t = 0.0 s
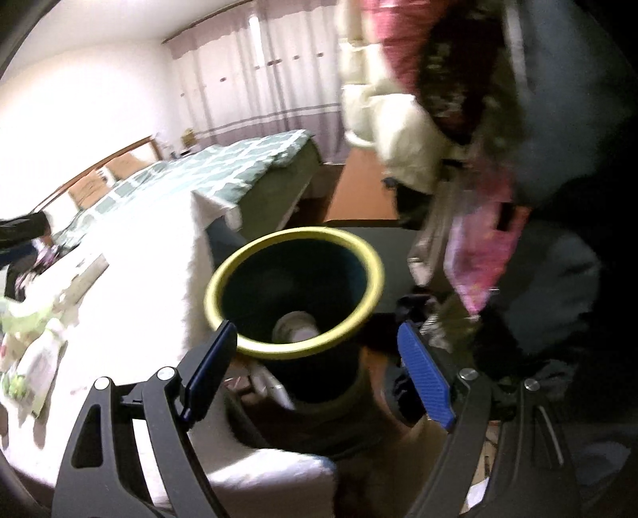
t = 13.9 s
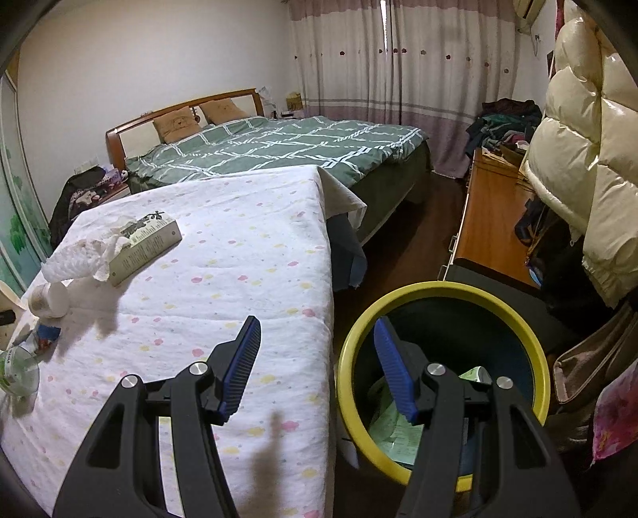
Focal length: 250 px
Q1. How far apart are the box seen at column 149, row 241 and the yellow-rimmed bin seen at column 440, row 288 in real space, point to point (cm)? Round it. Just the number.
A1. 36

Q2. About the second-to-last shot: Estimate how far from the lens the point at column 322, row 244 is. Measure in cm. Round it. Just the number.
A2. 39

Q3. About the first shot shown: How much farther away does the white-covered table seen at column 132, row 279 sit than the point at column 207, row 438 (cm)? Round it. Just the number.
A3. 13

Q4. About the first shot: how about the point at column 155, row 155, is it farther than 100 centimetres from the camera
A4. yes

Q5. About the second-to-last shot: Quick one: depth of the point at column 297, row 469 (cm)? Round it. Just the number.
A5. 17

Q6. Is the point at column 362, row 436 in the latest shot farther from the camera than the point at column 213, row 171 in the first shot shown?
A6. no

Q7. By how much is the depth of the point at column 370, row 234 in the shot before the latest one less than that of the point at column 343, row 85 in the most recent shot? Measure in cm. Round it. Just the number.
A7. 184

